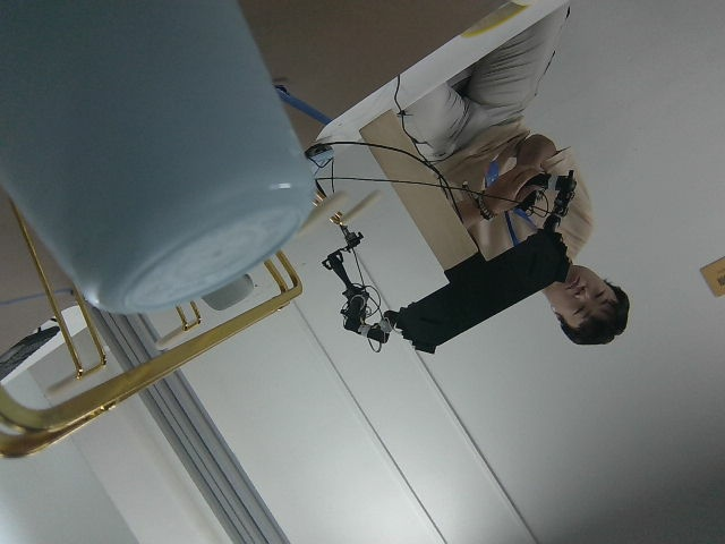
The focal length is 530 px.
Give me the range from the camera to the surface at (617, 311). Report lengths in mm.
1531 millimetres.

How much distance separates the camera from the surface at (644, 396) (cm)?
244.0 centimetres.

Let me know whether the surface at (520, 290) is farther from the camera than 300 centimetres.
No.

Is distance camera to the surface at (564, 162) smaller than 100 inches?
Yes.

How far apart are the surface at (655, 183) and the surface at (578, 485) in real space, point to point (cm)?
147.7 centimetres.

